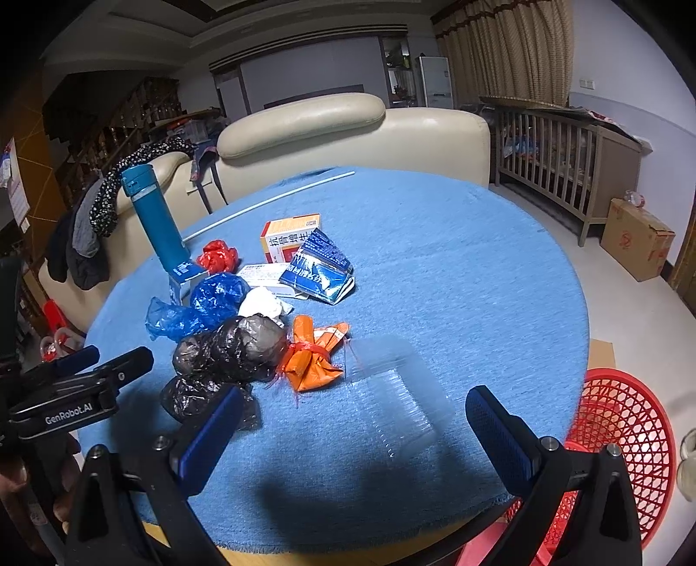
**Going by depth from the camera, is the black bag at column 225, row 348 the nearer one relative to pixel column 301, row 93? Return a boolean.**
True

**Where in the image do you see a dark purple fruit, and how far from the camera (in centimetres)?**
No dark purple fruit in view, so I can't say.

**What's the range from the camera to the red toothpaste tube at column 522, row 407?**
I don't see any red toothpaste tube in this image.

